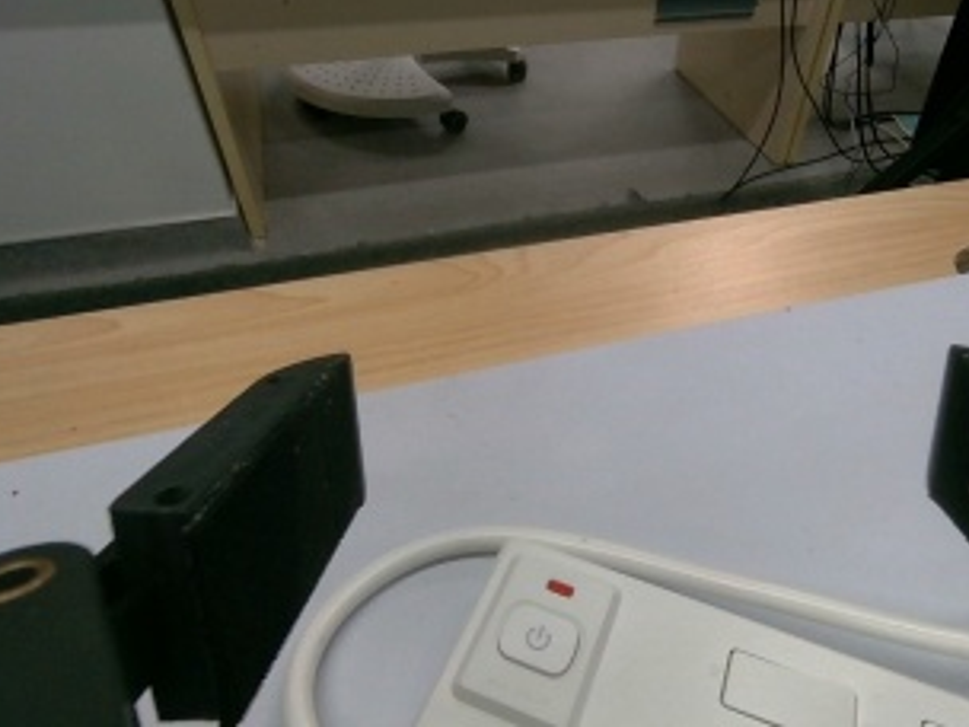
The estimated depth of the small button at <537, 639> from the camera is 6 in.
